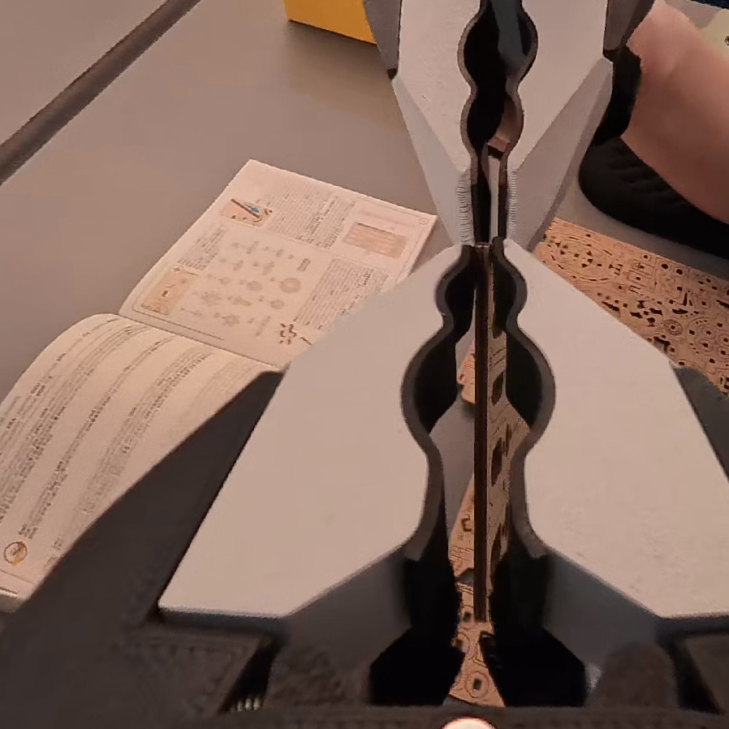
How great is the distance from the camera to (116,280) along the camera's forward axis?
420 millimetres

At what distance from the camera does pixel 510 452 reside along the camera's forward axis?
0.195 metres

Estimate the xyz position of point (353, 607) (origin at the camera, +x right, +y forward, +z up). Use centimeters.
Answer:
(0.0, 7.1, -2.5)

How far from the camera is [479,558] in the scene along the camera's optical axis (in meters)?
0.211

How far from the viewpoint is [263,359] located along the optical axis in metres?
0.386

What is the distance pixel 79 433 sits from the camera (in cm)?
34.2

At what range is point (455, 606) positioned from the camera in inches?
12.13

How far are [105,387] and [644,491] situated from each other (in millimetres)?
315

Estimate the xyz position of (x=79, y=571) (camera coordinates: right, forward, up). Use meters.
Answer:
(-0.028, 0.078, -0.021)

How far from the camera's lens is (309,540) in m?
0.076

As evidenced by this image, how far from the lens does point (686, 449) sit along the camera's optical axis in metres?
0.077

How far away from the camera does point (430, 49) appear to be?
180 mm

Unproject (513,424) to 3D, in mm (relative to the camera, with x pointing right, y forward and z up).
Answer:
(46, 190, -18)
